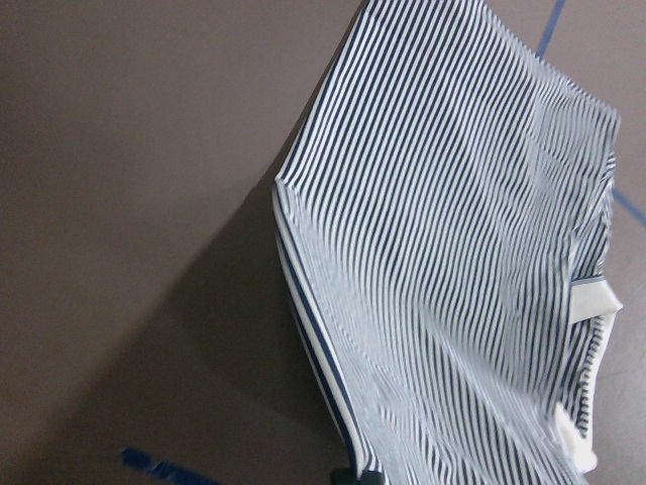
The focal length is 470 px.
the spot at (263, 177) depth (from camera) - 33.3cm
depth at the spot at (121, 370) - 28.7cm
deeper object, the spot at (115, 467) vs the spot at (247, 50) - the spot at (247, 50)
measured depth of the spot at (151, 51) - 30.8cm
